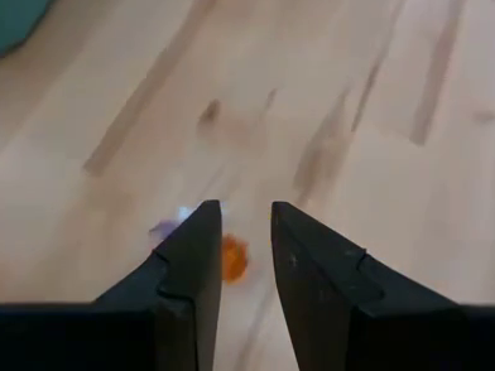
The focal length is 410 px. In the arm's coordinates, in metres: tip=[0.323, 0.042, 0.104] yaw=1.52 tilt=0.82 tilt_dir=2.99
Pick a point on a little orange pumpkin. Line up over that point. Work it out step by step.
Little orange pumpkin: pixel (234, 258)
Going straight down, the gripper lands at: (208, 283)
Gap right in the picture ~ 0.013 m
Gap up in the picture ~ 0.013 m
Picture right, in the arm's axes = (cos(yaw), sin(yaw)) = (cos(1.52), sin(1.52)) = (0.051, 0.999)
Picture up, in the arm's axes = (-sin(yaw), cos(yaw)) = (-0.999, 0.051)
Move = gap right * picture right + gap up * picture up = 0.013 * (0.051, 0.999) + 0.013 * (-0.999, 0.051) = (-0.012, 0.014) m
Target = tip + move = (0.323, 0.042) + (-0.012, 0.014) = (0.311, 0.056) m
Length of the move = sqrt((-0.012)**2 + 0.014**2) = 0.018 m
Already lined up (within 0.02 m)? 0.018 < 0.02, so yes
